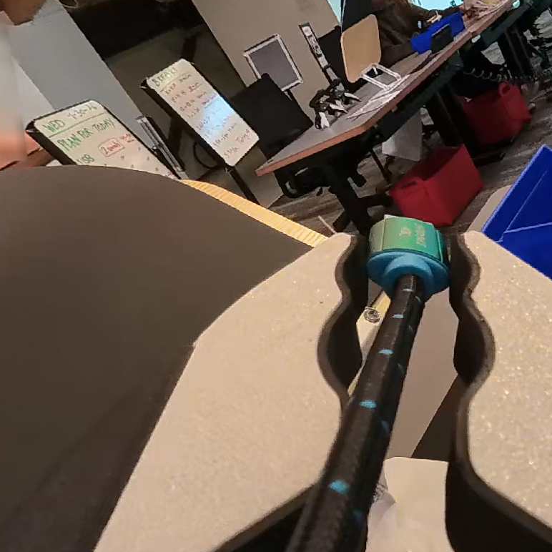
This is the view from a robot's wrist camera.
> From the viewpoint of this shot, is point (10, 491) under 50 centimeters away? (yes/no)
yes
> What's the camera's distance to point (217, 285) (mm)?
431 millimeters.
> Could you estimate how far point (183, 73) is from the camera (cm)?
Roughly 184.2 centimeters from the viewpoint.
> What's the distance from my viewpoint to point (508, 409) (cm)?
7.5 centimeters or so.
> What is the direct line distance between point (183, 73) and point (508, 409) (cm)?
approx 189.0 centimeters
